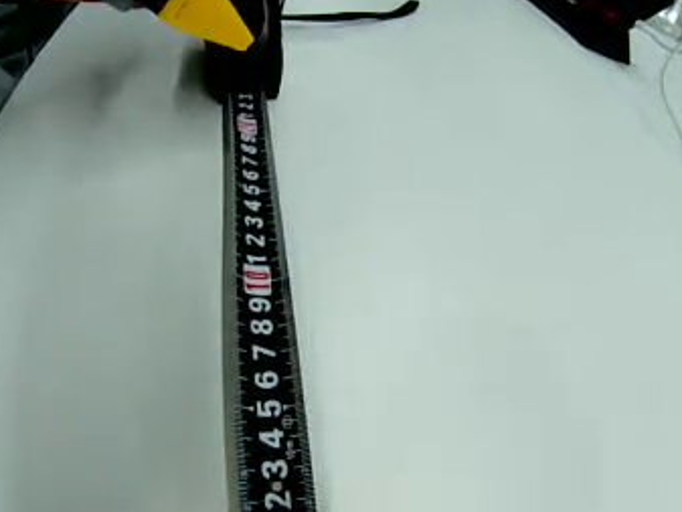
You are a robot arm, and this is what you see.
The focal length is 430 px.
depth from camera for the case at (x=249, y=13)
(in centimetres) 20.4cm
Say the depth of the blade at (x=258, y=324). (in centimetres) 14.2cm
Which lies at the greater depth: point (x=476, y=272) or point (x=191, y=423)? Point (x=476, y=272)
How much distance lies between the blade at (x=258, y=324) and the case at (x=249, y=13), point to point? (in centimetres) 17.1cm
